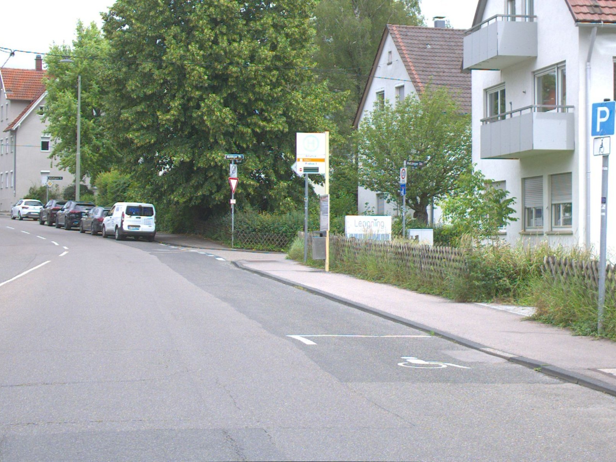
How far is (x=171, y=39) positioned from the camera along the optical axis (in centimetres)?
6207

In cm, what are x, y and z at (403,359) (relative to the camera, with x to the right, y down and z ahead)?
(103, 138, 1427)

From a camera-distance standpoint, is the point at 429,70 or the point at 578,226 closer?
the point at 578,226

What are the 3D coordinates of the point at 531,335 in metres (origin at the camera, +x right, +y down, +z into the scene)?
(2.84, 1.31, 16.76)

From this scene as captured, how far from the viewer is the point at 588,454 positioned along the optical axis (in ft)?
28.2

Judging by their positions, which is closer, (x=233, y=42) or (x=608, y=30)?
(x=608, y=30)

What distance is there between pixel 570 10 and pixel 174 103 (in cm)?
3017

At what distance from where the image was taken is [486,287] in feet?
71.8

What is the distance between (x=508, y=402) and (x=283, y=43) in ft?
169

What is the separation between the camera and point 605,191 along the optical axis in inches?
1312

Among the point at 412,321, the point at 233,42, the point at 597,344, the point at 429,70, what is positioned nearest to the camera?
the point at 597,344

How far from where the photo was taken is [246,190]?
59403mm

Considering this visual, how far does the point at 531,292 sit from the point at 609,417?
11.0 metres

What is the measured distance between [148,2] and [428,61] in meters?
15.0

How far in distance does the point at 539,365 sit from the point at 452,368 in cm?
90

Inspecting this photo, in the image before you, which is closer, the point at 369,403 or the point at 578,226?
the point at 369,403

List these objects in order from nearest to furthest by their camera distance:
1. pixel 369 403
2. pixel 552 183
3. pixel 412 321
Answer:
pixel 369 403 < pixel 412 321 < pixel 552 183

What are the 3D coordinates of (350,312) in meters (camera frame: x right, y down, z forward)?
(0.69, 1.30, 21.18)

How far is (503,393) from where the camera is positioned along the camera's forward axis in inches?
462

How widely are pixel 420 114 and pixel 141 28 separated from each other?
1441 centimetres

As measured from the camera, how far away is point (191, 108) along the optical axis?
2357 inches

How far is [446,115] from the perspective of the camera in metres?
58.9

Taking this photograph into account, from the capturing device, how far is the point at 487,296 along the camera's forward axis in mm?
21889
